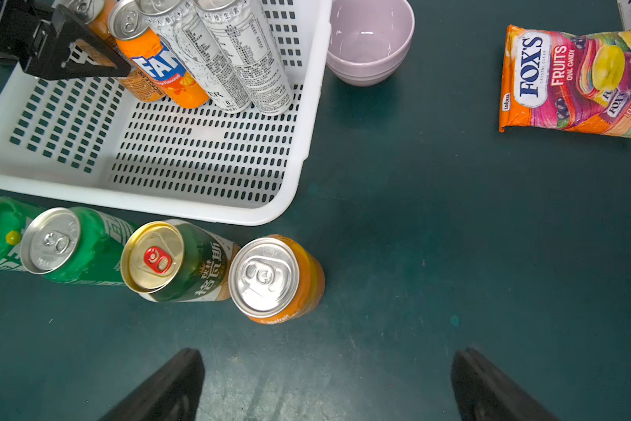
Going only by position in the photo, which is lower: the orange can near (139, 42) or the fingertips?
The fingertips are lower in the photo.
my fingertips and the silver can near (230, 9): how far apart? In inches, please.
Looks like 10.6 in.
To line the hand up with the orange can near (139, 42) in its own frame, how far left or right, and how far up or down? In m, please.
To line the gripper up with the orange can near (139, 42) in its own frame, it should move 0.198 m to the left and 0.118 m up.
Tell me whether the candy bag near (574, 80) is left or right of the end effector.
I'd say right.
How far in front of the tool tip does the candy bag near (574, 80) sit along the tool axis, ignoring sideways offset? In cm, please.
Estimated 28.5 cm.
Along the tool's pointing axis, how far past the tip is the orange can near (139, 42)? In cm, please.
That'd be 26.4 cm.
